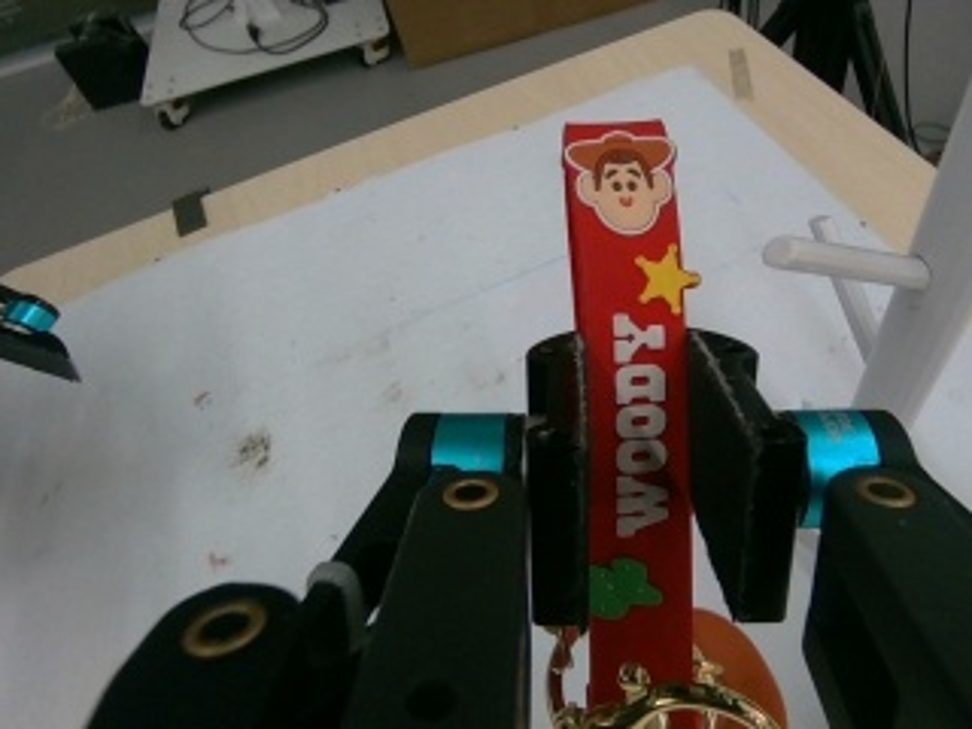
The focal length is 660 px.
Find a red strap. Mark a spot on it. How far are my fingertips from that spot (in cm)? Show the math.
Where the fingertips would meet: pixel (619, 402), depth ≈ 11.2 cm
Red strap: pixel (633, 280), depth ≈ 10.7 cm
Forward = object depth - fingertip depth = 10.7 - 11.2 = -0.5 cm
Right of the fingertips ≈ 0.2 cm
Down from the fingertips ≈ -2.0 cm
Straight-line distance = √(forward² + right² + down²) = √((-0.5)² + 0.2² + (-2.0)²) = 2.1 cm
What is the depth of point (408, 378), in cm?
33.7
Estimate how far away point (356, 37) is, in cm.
167.7
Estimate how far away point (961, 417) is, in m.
0.280
